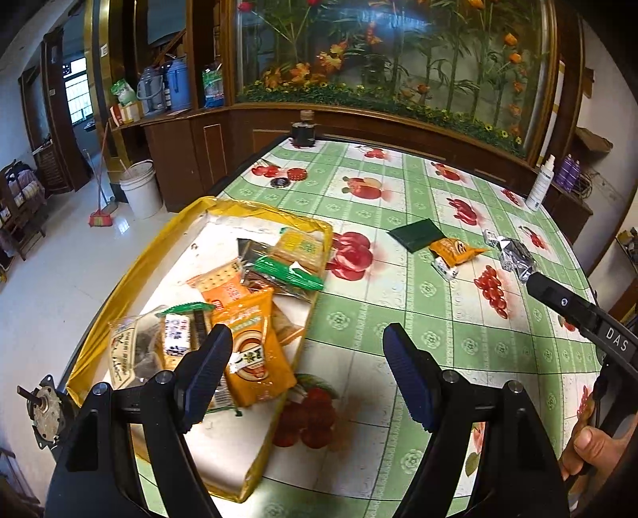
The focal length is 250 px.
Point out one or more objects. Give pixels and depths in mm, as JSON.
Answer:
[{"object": "yellow tray", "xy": [120, 287], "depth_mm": 196}]

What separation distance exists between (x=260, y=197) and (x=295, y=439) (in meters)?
0.348

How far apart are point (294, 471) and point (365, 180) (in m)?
0.467

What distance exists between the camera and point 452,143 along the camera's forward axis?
1.003 meters

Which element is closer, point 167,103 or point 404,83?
point 404,83

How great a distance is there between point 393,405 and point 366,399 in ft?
0.084

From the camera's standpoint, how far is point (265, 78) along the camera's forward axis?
1.078 meters

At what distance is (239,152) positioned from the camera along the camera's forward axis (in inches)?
53.87

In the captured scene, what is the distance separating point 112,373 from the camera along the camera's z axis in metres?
0.128

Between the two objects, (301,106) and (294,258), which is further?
(301,106)

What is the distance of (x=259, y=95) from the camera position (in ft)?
3.707

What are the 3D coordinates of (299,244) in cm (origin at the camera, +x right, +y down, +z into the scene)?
(-0.8, -1.7, 25.2)

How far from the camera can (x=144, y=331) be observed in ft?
0.530

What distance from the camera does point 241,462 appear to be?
13.9 cm

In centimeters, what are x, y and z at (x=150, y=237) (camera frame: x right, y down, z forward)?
(-108.5, -16.8, 145.6)

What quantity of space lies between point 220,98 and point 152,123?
468mm

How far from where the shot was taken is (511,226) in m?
0.382
